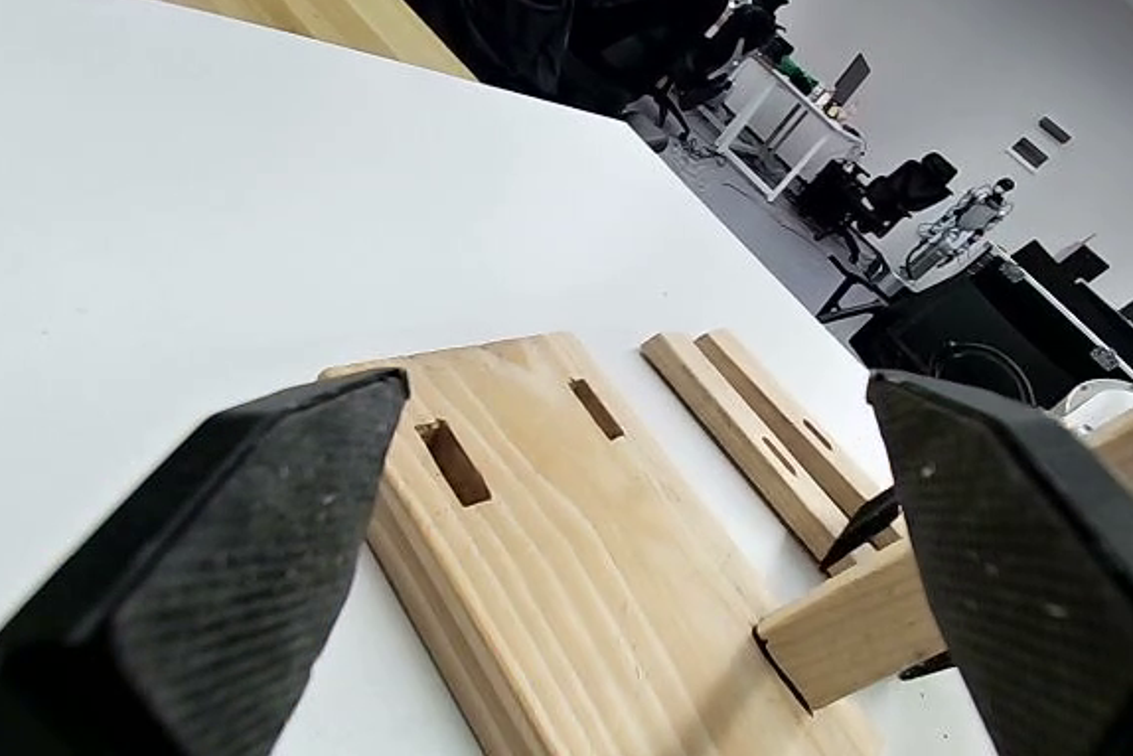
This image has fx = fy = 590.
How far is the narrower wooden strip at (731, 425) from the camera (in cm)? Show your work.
Physical span ≈ 16.2 cm
Endpoints: (656, 339), (832, 539)
Span in pixels = √((832 - 656)² + (539 - 339)²) = 266 px
Distance from the camera = focal length · physical span / span in pixels = 590 · 16.2 / 266 = 35.9 cm
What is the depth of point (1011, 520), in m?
0.061
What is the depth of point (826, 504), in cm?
38.0
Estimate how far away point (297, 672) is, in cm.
6.8
